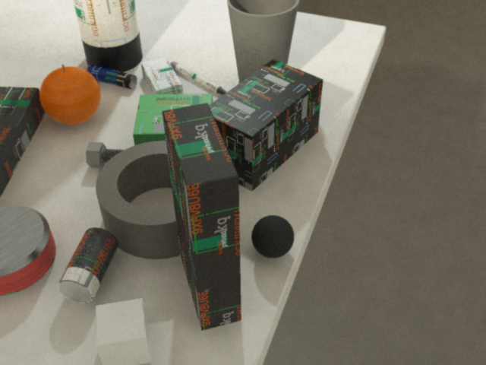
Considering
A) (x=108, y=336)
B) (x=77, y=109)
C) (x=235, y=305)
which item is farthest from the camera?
(x=77, y=109)

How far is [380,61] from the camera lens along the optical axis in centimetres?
232.6

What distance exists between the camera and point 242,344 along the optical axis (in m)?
0.49

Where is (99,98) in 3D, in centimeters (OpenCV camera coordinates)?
(-16.8, -9.8, 68.9)

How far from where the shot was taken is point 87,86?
67.0 cm

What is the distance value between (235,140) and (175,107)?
0.391ft

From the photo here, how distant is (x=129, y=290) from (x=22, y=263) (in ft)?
0.31

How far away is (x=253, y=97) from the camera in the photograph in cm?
61.4

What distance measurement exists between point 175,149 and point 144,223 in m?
0.14

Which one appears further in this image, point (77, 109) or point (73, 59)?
point (73, 59)

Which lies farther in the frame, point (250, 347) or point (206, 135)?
point (250, 347)

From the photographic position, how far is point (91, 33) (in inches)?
29.22

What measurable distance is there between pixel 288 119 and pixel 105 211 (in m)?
0.21

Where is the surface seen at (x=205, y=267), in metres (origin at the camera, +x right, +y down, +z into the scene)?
(-0.028, 0.063, 0.443)

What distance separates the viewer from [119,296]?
52.6cm

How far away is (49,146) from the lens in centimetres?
67.5

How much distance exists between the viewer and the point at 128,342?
45.3 centimetres

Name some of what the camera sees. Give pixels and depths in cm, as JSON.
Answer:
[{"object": "ball", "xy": [272, 236], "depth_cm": 52.9}, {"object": "battery", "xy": [113, 77], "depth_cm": 74.8}]
